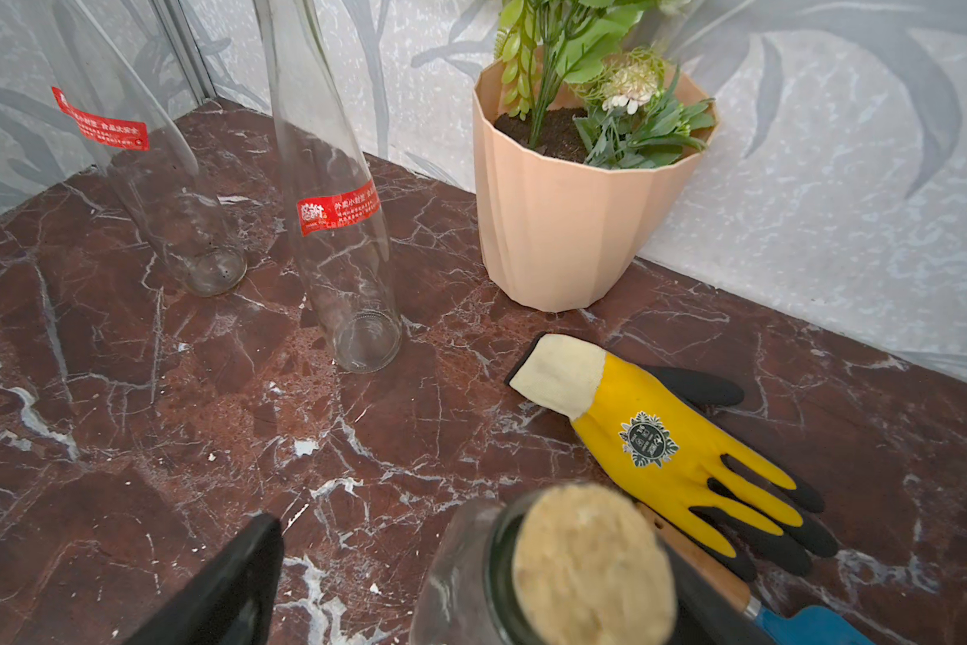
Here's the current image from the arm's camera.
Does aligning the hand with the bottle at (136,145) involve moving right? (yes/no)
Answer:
no
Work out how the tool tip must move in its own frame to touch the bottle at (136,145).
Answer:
249 mm left, 52 mm up and 272 mm forward
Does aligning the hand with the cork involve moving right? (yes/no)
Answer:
yes
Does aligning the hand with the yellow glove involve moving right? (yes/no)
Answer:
yes
